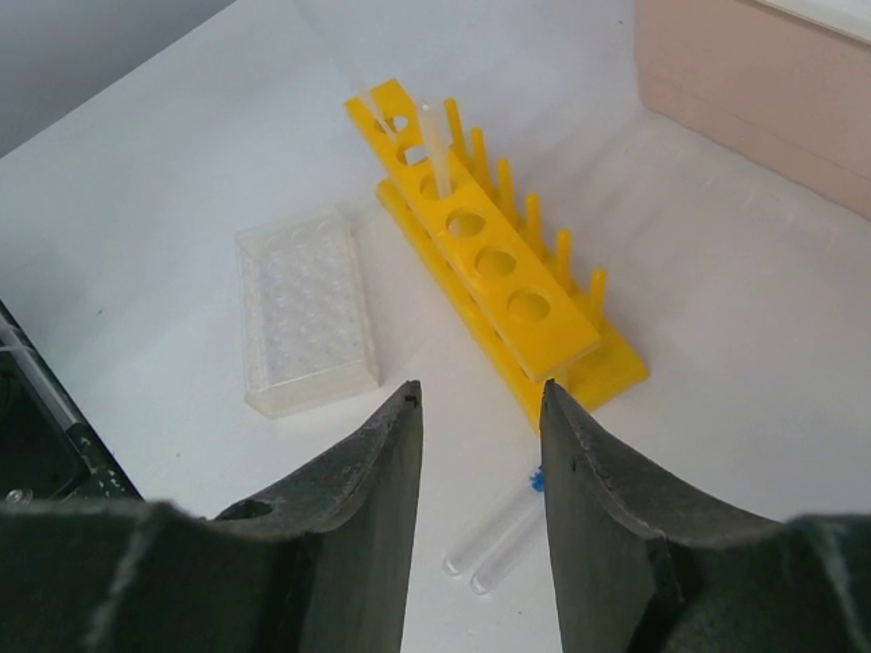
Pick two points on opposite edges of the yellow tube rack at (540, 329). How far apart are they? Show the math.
Actual size ≈ 24.5 cm
Edges: (388, 82), (604, 402)
Apparent size = √((604 − 388)² + (402 − 82)²) = 386 px
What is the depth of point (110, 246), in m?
0.468
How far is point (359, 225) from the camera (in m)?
0.447
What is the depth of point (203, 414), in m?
0.388
